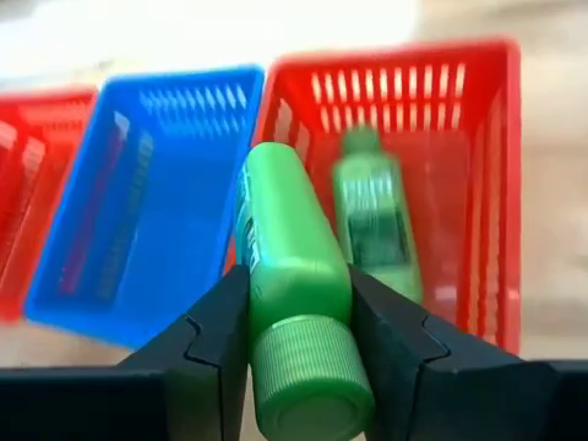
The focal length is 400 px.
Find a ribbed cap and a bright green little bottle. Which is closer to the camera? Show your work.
Ribbed cap: pixel (311, 387), depth: about 7.1 cm
Bright green little bottle: pixel (371, 212), depth: about 19.3 cm
Compare the depths: 7.1 < 19.3
Answer: ribbed cap
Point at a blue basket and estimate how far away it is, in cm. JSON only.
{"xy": [135, 249], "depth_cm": 27.0}
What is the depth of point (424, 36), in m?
0.249
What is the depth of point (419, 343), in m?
0.063
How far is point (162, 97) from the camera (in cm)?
24.5
